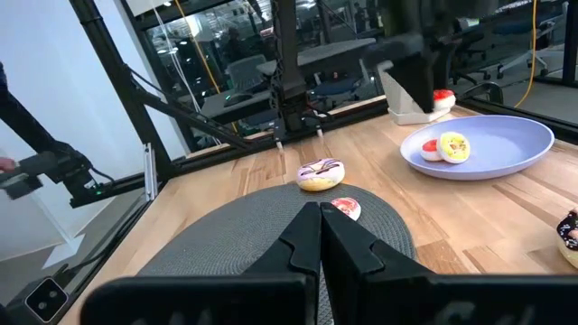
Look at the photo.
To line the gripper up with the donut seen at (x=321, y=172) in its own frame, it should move 1 inch to the right and 5 inches down.
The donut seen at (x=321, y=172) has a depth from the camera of 19 inches.
